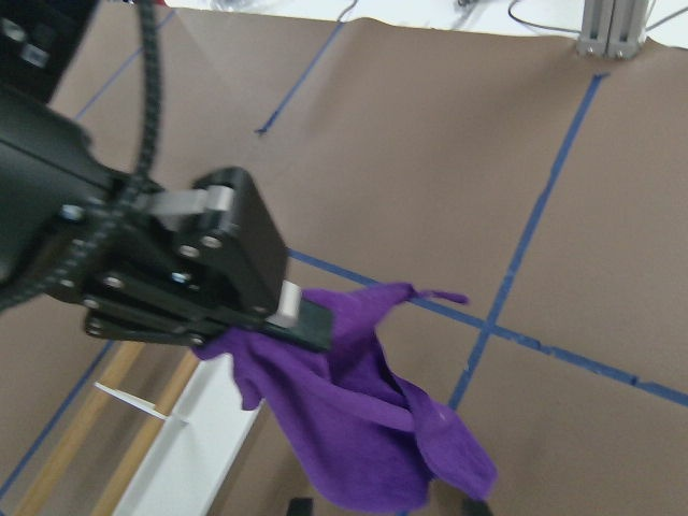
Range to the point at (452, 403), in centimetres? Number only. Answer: 45.2
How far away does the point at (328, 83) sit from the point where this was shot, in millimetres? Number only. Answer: 731
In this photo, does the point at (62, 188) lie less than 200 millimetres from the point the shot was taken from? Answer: Yes.
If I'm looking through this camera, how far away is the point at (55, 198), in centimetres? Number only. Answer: 15.5
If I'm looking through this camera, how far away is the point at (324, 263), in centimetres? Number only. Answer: 57.2
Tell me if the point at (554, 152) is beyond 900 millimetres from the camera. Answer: No.
